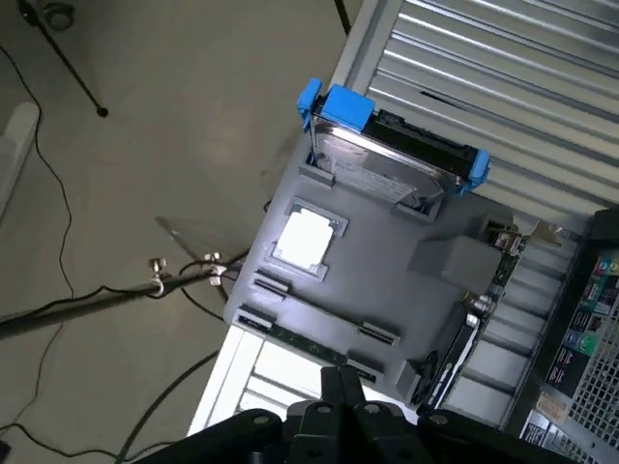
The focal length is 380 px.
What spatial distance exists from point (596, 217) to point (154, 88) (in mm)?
1307

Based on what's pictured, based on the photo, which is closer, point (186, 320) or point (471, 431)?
point (471, 431)

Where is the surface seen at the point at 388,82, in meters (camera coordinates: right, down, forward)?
(0.079, -0.154, 0.378)

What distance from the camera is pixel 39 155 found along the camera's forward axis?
51.12 inches

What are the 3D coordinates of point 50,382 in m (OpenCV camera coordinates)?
(-0.858, 0.485, 1.251)

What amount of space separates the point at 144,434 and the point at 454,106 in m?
1.338

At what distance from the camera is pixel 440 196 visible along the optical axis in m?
0.265

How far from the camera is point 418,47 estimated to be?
0.377 meters

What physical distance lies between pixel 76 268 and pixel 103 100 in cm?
57.6

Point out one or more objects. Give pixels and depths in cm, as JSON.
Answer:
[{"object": "grey fixture tray", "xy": [387, 280], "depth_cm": 36.2}, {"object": "tripod leg", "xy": [107, 299], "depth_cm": 42.2}, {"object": "square silver chip", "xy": [308, 239], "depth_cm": 35.4}, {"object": "blue caddy", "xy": [347, 107], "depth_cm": 21.5}, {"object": "ram", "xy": [302, 338], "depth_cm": 36.1}]

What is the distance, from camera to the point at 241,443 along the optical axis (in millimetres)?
93

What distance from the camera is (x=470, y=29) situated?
37.3 centimetres

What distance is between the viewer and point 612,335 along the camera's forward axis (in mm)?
292

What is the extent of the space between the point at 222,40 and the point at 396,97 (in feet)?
3.601

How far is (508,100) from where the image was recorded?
0.369 m

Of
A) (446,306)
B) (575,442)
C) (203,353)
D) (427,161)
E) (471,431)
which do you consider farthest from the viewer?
(203,353)

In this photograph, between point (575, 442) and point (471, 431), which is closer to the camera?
point (471, 431)

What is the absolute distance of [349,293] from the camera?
1.192 ft
